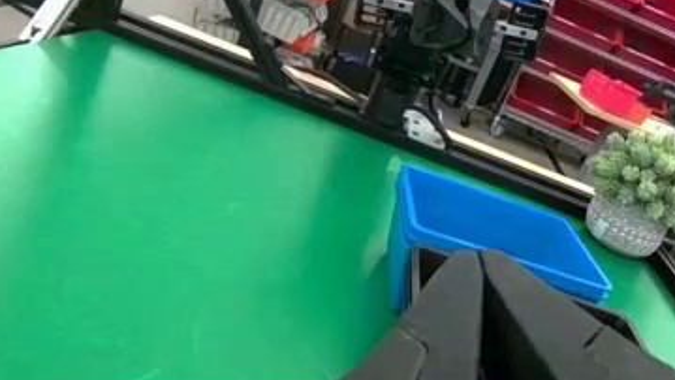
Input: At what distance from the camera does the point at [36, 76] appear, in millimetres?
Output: 564 millimetres
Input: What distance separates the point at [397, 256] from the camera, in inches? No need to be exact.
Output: 17 inches
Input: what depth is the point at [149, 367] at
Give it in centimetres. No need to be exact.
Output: 31 centimetres
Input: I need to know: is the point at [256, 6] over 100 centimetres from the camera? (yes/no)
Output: yes
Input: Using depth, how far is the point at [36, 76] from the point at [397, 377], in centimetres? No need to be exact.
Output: 58 centimetres
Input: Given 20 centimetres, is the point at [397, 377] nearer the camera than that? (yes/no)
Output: yes
